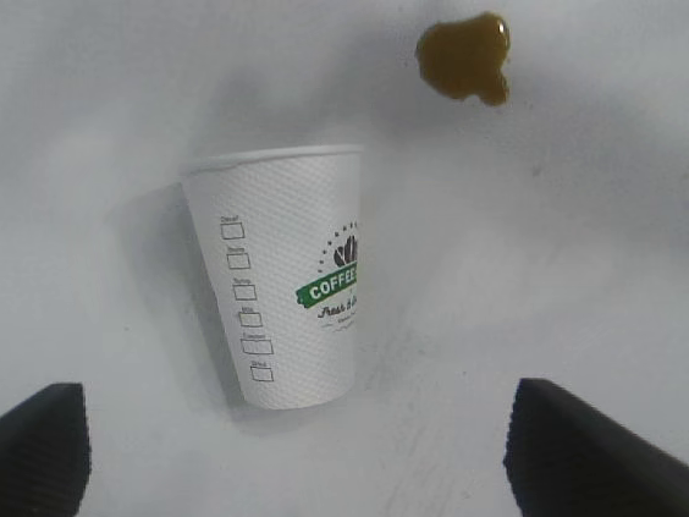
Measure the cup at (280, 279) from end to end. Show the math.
True span: about 11.2 cm
Edges: (270, 151), (291, 407)
Span in the image = sqrt((291 - 270)^2 + (407 - 151)^2) = 257 px
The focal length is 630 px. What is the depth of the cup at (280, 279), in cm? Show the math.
Depth = focal length * true span / span in the image = 630 * 11.2 / 257 = 27.5 cm
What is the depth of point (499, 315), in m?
0.324
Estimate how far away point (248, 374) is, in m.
0.285
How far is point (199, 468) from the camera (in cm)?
37.2
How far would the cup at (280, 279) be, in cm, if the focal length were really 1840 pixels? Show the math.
Depth = focal length * true span / span in the image = 1840 * 11.2 / 257 = 80.2 cm
